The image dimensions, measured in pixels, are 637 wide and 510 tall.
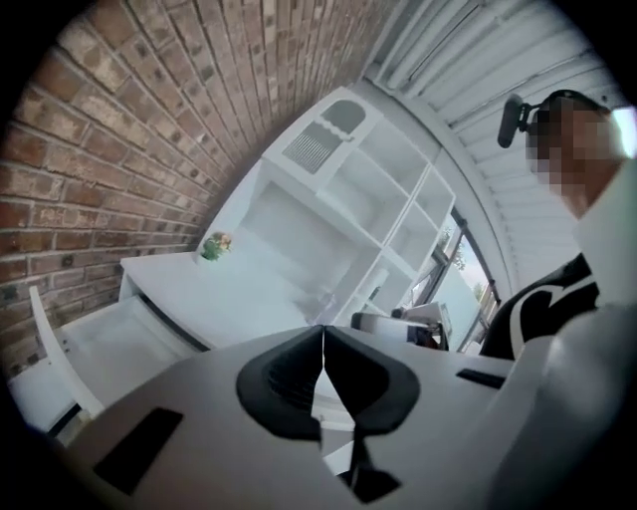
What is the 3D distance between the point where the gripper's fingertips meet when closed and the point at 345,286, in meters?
0.691

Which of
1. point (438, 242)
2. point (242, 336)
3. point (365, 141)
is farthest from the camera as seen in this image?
point (438, 242)

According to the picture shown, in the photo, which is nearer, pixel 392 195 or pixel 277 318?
pixel 277 318

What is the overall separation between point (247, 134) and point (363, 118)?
1.957 feet

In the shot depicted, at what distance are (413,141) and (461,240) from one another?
1.367 metres

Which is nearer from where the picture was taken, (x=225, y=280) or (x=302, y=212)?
(x=225, y=280)

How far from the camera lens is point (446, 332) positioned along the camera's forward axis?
15.8cm

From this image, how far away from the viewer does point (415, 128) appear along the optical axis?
1.064 m

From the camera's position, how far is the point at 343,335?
0.292ft

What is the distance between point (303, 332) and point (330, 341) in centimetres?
2.0

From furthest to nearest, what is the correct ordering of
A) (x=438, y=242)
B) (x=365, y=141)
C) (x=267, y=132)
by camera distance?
(x=438, y=242)
(x=365, y=141)
(x=267, y=132)

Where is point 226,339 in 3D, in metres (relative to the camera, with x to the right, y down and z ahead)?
(-0.230, 0.208, 0.304)

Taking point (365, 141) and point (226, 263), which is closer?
point (226, 263)

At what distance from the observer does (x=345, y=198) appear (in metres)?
0.894

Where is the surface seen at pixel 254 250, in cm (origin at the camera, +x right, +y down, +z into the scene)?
(-41.5, -2.3, 89.5)

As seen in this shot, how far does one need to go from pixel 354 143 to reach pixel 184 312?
89.7 cm

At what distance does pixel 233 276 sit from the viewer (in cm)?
61.4

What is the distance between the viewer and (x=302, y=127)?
57.4 cm

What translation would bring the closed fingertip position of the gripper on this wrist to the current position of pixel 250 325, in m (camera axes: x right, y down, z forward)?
(-0.226, 0.167, 0.306)

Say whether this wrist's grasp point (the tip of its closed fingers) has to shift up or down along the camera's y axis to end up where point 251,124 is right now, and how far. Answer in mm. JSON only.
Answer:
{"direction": "up", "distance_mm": 621}

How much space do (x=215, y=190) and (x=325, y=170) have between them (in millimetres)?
540

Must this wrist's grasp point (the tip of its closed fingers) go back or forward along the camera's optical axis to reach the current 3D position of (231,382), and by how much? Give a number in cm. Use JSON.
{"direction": "back", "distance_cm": 6.9}

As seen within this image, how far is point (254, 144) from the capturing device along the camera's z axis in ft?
2.085

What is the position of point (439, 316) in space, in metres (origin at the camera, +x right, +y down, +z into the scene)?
(0.166, 0.087, 0.170)

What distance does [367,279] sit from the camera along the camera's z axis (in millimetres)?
1019

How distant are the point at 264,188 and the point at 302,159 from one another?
0.281 m

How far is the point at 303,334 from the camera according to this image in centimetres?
9.1
